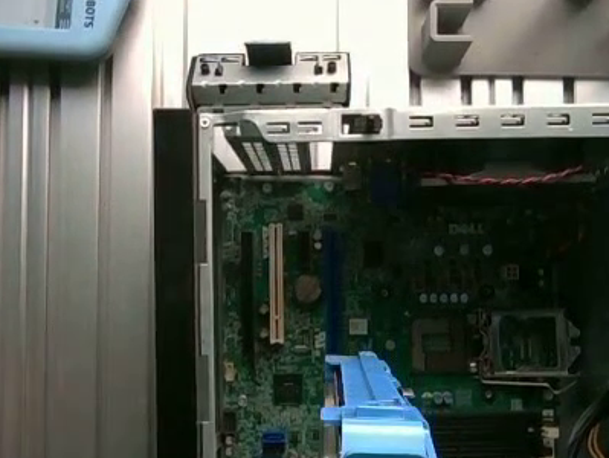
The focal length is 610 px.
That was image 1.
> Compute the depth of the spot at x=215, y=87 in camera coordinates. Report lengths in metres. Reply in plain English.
That's 0.338 m.
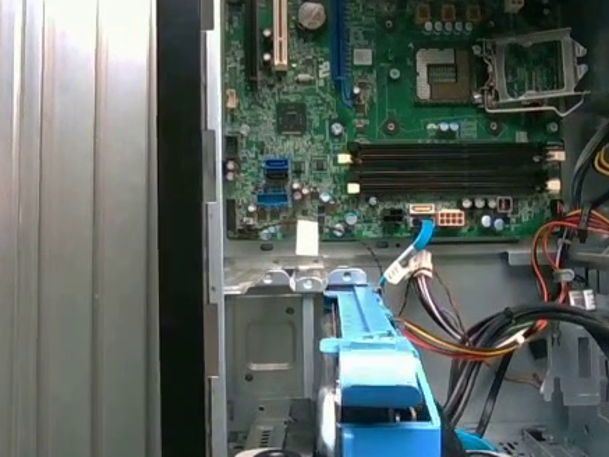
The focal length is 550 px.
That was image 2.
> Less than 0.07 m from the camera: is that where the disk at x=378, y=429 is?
nope
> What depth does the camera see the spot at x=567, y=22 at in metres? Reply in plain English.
Looks like 0.386 m.
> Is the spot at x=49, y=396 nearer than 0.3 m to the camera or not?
nope
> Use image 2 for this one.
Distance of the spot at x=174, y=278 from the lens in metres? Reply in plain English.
About 0.238 m.
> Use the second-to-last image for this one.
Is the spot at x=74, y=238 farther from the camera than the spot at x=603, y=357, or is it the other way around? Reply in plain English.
The farther one is the spot at x=74, y=238.
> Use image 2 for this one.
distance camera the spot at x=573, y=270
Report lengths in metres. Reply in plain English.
The depth is 0.369 m.
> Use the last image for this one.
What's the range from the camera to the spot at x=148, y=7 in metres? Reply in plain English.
The spot at x=148, y=7 sits about 0.412 m away.
